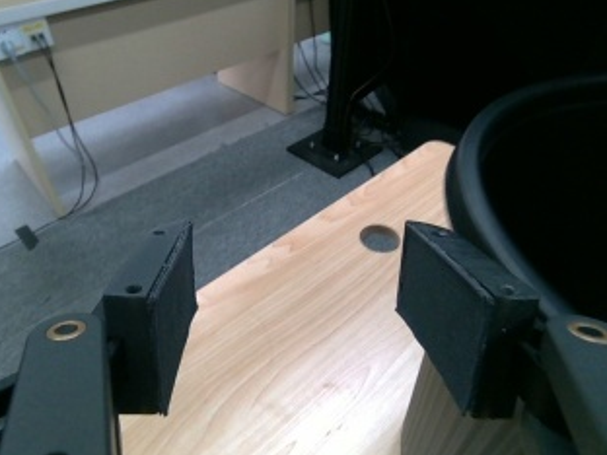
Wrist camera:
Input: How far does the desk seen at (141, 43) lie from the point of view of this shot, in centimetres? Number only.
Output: 143.3
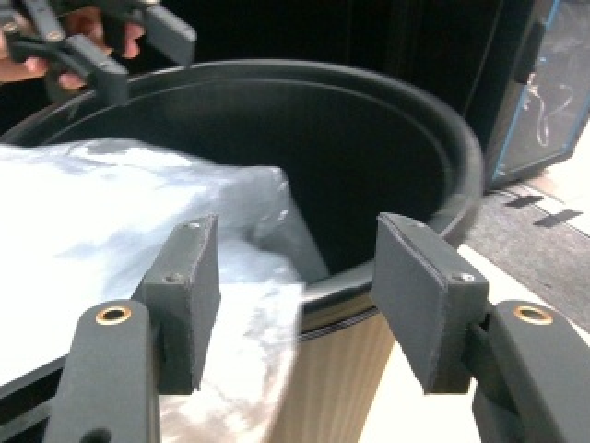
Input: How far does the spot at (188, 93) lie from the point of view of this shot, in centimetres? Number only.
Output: 29.9
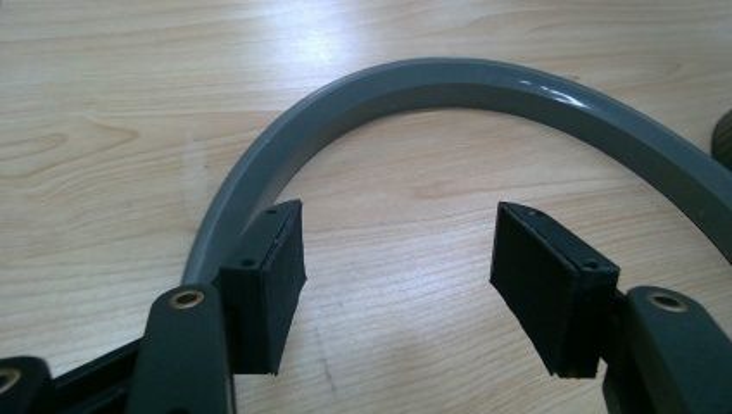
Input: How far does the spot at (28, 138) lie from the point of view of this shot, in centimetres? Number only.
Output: 14.5
